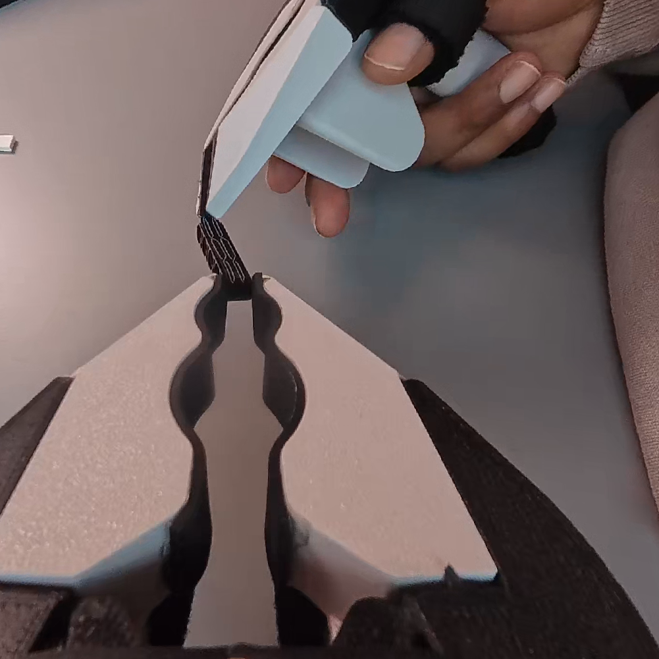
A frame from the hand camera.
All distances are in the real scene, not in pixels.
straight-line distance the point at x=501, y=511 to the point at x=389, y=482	0.6 inches
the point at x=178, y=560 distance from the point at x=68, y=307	6.4 inches
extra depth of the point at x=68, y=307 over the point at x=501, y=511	4.8 inches
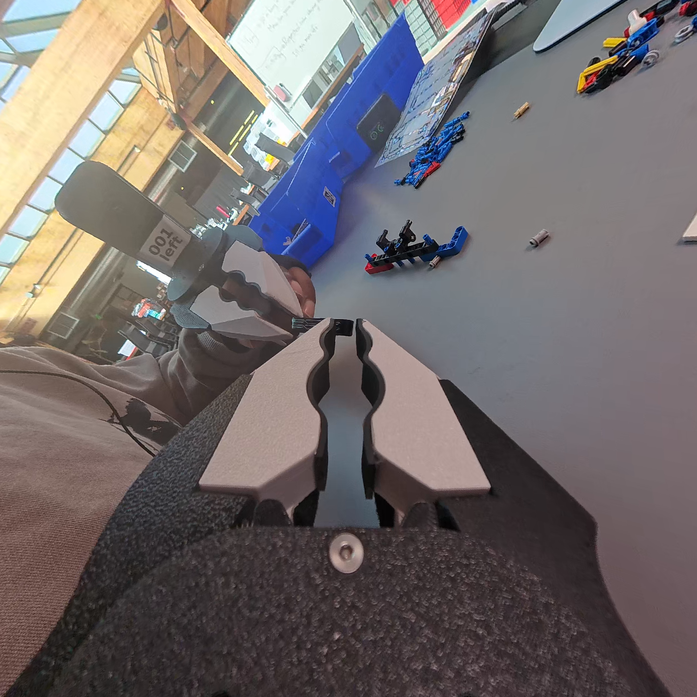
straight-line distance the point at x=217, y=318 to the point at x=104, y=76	236.0 inches
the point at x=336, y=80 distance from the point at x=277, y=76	26.4 inches
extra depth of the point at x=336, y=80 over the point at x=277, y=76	14.5 inches
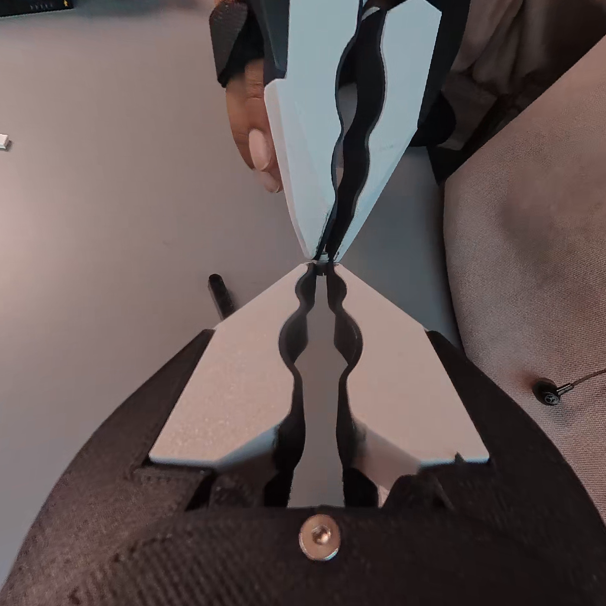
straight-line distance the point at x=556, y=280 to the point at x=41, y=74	13.3 inches
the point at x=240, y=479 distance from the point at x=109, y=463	0.9 inches
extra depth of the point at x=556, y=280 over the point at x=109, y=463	4.4 inches
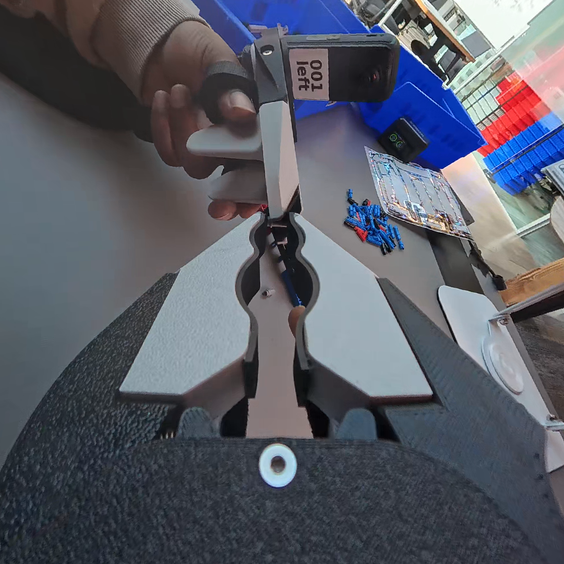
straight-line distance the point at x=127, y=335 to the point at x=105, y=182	7.9 inches
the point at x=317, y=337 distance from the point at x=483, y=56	233.4 inches
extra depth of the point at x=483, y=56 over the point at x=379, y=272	148.0 inches
